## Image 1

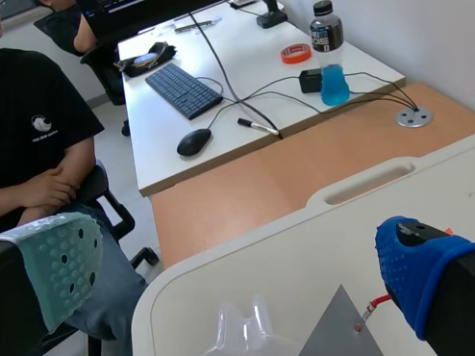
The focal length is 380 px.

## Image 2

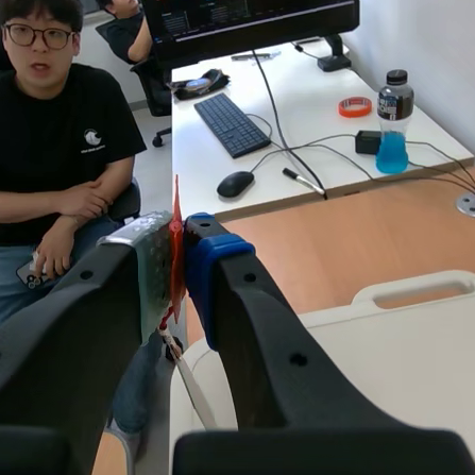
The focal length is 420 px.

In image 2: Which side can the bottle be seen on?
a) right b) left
a
